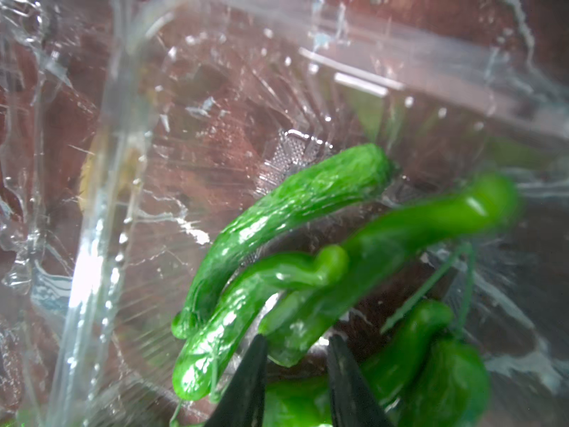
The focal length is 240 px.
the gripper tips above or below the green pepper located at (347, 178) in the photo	below
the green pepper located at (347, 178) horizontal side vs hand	right
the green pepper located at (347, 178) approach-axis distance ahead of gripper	12 mm
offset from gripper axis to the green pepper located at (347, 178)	right: 17 mm, then up: 61 mm
